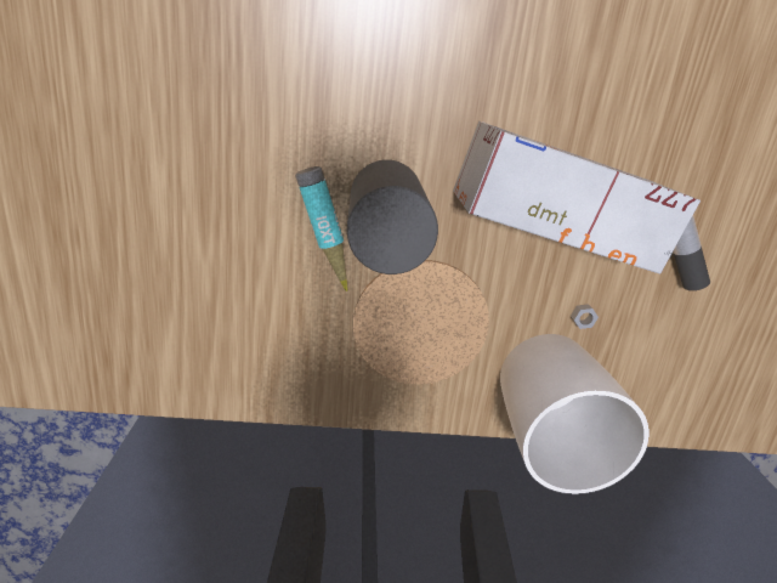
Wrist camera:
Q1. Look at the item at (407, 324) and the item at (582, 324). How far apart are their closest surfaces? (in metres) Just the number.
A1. 0.064

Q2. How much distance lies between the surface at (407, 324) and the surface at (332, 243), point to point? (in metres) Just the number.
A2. 0.089

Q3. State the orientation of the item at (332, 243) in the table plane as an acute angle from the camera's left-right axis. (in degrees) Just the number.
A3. 75

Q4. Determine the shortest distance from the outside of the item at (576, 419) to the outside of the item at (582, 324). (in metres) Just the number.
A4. 0.011

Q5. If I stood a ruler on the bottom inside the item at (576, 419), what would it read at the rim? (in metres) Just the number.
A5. 0.084

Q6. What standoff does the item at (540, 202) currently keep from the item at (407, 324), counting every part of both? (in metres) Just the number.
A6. 0.051

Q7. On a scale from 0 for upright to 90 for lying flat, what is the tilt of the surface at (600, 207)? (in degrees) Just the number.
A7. 90

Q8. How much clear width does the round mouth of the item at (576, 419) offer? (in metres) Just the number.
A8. 0.077

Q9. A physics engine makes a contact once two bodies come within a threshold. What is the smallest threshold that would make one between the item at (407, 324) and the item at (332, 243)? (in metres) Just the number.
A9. 0.012

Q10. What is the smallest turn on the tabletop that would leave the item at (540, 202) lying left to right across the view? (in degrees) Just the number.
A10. 18

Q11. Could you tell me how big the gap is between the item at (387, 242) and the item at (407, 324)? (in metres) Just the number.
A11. 0.026

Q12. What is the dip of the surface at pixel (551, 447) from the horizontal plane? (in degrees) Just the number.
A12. 87

